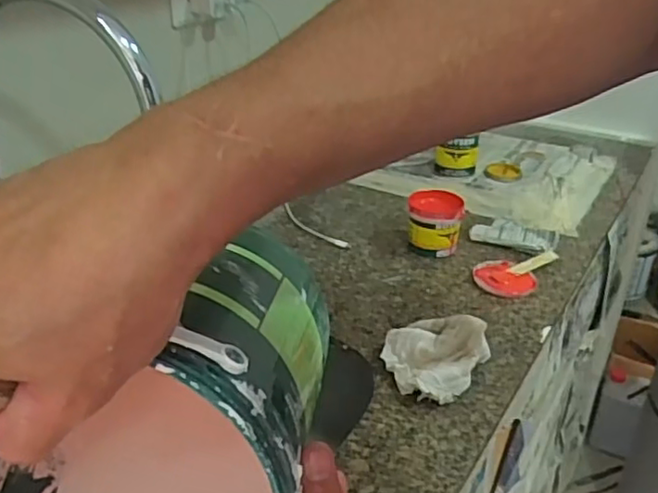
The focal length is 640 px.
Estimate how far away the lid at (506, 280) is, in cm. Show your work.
Opposite edges: (472, 278), (536, 278)
Real size ≈ 8.4 cm
Apparent size = 536 - 472 = 64 px
Depth = focal length × real size / apparent size = 640 × 8.4 / 64 = 84.0 cm
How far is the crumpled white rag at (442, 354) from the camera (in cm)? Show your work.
Opposite edges: (380, 355), (491, 355)
Real size ≈ 11.6 cm
Apparent size = 491 - 380 = 111 px
Depth = focal length × real size / apparent size = 640 × 11.6 / 111 = 66.9 cm
